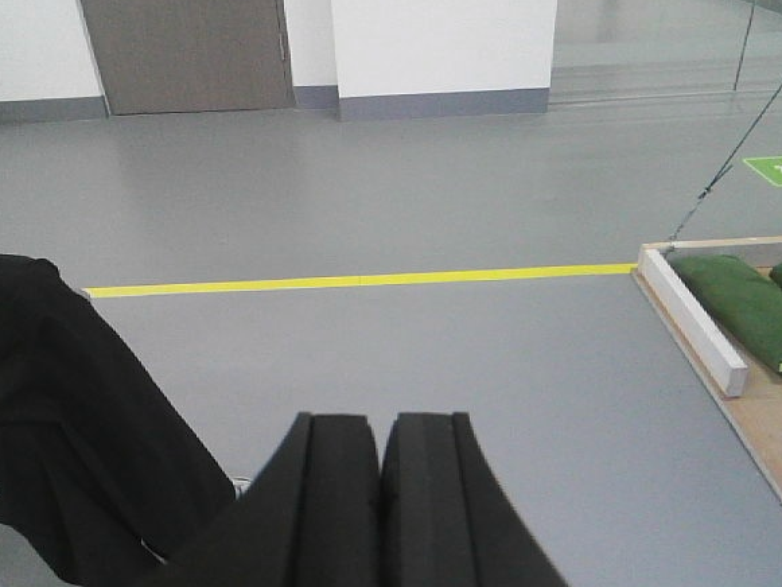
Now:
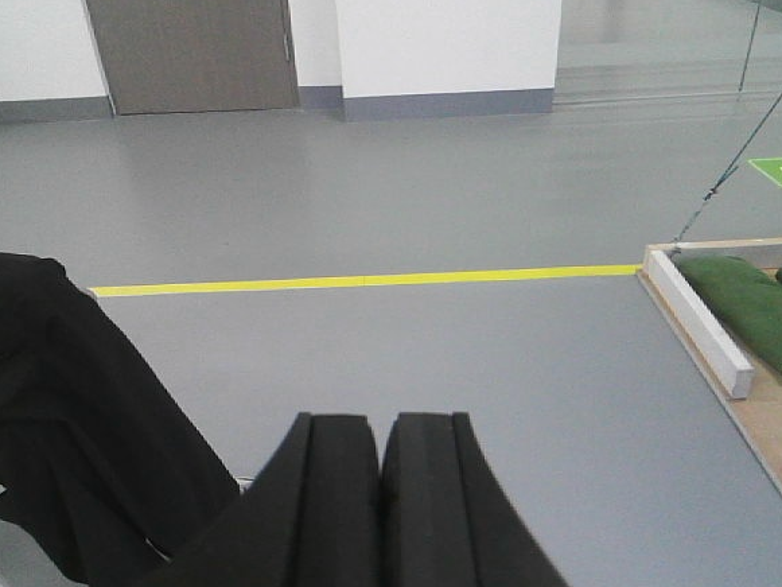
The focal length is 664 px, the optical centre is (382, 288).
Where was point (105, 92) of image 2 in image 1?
[100, 92]
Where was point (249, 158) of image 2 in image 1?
[245, 158]
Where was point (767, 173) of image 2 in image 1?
[762, 171]
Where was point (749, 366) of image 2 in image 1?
[742, 365]
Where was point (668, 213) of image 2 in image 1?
[663, 212]
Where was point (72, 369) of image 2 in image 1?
[65, 370]
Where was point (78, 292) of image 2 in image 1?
[71, 293]
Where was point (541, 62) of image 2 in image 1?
[536, 62]
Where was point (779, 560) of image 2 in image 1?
[773, 558]
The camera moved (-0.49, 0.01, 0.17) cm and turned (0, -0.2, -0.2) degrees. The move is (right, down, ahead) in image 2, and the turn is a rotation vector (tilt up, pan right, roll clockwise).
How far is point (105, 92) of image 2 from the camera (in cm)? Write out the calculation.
Match in image 1: (100, 92)
Lens distortion: small
With the camera's turn undone = (100, 92) rotated by (0, 0.2, 0.2) degrees = (103, 91)
Disparity in x = 103 - 105 = -2 px, too small to triangulate
Estimated depth ~ 337.6 cm
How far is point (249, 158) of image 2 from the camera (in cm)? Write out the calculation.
Match in image 1: (245, 158)
Lens distortion: small
With the camera's turn undone = (245, 158) rotated by (0, 0.2, 0.2) degrees = (248, 158)
Disparity in x = 248 - 249 = -1 px, too small to triangulate
Estimated depth ~ 283.9 cm
